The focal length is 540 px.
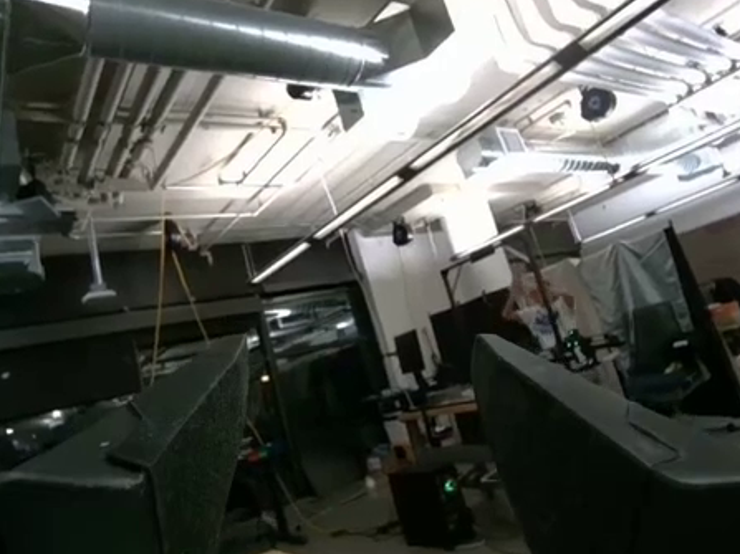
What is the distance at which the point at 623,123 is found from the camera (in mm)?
4828

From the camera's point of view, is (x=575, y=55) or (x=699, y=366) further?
(x=699, y=366)

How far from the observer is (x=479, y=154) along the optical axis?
164.33 inches

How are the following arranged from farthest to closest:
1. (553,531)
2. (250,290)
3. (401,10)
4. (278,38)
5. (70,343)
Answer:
1. (250,290)
2. (70,343)
3. (401,10)
4. (278,38)
5. (553,531)

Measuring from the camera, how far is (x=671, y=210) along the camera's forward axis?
5.070m

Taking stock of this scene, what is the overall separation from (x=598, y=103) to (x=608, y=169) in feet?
3.263

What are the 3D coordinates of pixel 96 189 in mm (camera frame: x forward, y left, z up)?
(3540, 1889, 607)

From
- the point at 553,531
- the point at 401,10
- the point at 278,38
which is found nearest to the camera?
the point at 553,531

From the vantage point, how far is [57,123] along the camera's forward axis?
2821mm

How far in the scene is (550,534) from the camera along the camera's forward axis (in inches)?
3.20

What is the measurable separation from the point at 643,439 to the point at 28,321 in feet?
15.212

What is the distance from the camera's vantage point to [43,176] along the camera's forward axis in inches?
126.61

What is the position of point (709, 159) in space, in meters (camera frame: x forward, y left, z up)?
(4.986, -2.983, 1.041)

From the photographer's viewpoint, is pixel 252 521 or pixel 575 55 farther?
pixel 252 521

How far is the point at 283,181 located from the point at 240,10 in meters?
2.294

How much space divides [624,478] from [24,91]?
10.376ft

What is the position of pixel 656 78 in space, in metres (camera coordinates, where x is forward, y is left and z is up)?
(3.842, -1.957, 1.368)

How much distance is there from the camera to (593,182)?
16.968 ft

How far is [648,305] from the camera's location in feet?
13.595

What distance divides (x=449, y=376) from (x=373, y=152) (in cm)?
184.4

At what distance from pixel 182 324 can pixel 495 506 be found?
2827mm

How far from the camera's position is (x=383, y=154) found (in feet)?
13.908

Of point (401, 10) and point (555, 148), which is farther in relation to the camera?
point (555, 148)
